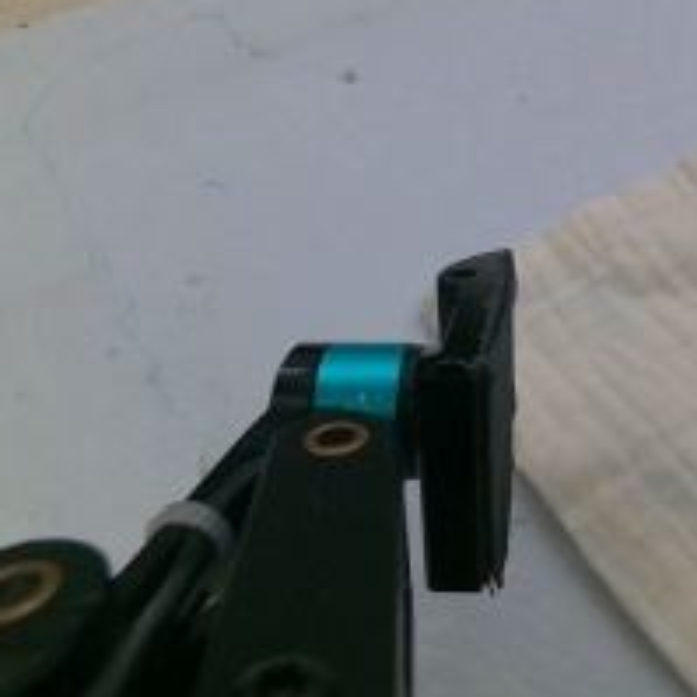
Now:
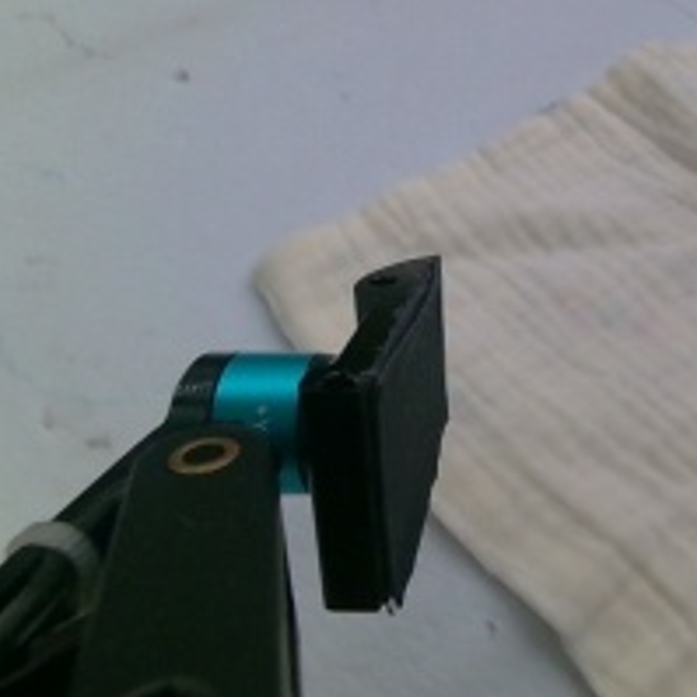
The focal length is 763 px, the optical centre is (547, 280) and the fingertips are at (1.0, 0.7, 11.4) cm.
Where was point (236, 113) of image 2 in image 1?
[405, 119]
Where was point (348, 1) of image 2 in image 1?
out of view
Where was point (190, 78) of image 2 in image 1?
[357, 80]
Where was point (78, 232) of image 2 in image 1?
[239, 250]
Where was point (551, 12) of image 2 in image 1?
out of view
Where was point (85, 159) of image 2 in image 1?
[249, 168]
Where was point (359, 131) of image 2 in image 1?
[540, 141]
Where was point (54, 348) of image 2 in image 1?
[210, 382]
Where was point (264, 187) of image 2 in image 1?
[435, 203]
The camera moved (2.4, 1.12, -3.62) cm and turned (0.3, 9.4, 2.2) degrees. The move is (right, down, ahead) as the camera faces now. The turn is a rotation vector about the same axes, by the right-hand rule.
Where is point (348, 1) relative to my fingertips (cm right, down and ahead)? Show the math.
Same point in image 1: out of view, so can't triangulate
Depth by eye ≈ 31.4 cm
Right of the camera = (x - centre x) × depth / focal length = (348 - 547) × 31.4 / 763 = -8.2 cm
Down from the camera = (y - centre y) × depth / focal length = (1 - 280) × 31.4 / 763 = -11.5 cm
From the fingertips = (right, down, depth) - fingertips = (-8.2, -11.5, 31.4) - (1.0, 0.7, 11.4) = (-9.2, -12.2, 20.0) cm
Between the fingers? no
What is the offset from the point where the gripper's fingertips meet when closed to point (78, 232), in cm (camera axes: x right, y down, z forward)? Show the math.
Same point in image 1: (239, 250)
Lens distortion: small
Corrected for the turn = (239, 250) rotated by (-0.3, -9.4, -2.2) degrees = (81, 267)
Disparity in y = 267 - 232 = 35 px
Pixels from centre = 267 - 280 = -13 px
Depth = (focal length × move down - pixels from centre × move ahead) / disparity = (763 × 1.12 - (-13) × (-3.62)) / 35 = (854.56 - 47.06) / 35 = 807.5 / 35 = 23.1 cm
Right of the camera = (x - centre x) × depth / focal length = (78 - 547) × 23.1 / 763 = -14.2 cm
Down from the camera = (y - centre y) × depth / focal length = (232 - 280) × 23.1 / 763 = -1.5 cm
From the fingertips = (right, down, depth) - fingertips = (-14.2, -1.5, 23.1) - (1.0, 0.7, 11.4) = (-15.2, -2.2, 11.7) cm
Between the fingers? no
